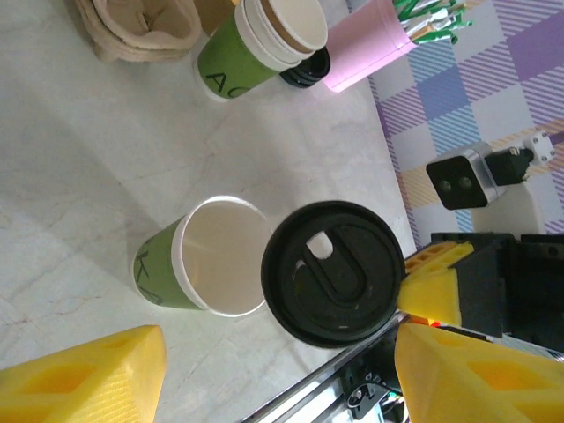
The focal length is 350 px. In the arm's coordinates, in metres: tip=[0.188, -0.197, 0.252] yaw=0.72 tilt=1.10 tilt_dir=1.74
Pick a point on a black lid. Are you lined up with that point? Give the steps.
Black lid: pixel (331, 301)
Going straight down, the gripper lands at: (43, 355)
Offset right in the picture: about 0.093 m
Offset up in the picture: about 0.027 m
Picture right, in the arm's axes = (cos(yaw), sin(yaw)) = (cos(0.72), sin(0.72)) = (0.752, 0.659)
Picture up, in the arm's axes = (-sin(yaw), cos(yaw)) = (-0.659, 0.752)
Move = offset right * picture right + offset up * picture up = 0.093 * (0.752, 0.659) + 0.027 * (-0.659, 0.752) = (0.052, 0.082) m
Goal = tip + move = (0.188, -0.197) + (0.052, 0.082) = (0.240, -0.115) m
Distance to move = sqrt(0.052^2 + 0.082^2) = 0.097 m
Lined up (within 0.02 m)? 0.097 >= 0.02, so no
